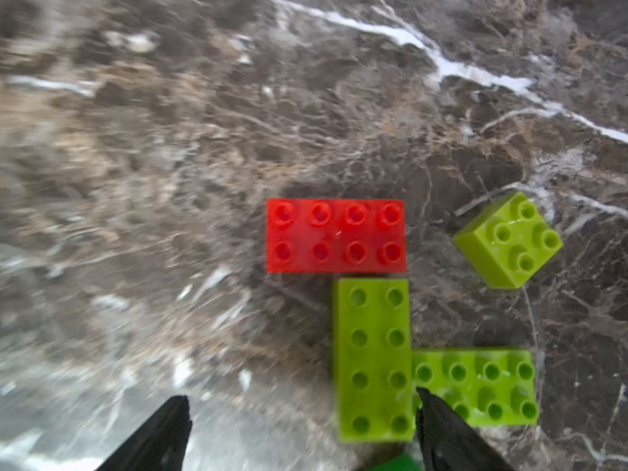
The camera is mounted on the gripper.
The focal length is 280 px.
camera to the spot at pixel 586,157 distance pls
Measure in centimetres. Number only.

17.1

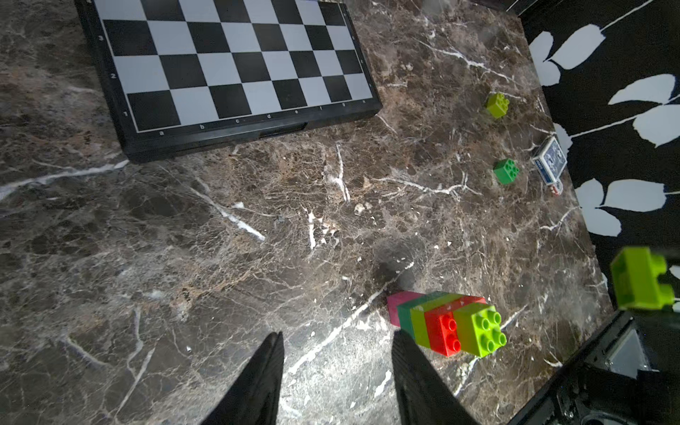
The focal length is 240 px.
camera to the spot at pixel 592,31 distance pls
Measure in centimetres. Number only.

56.7

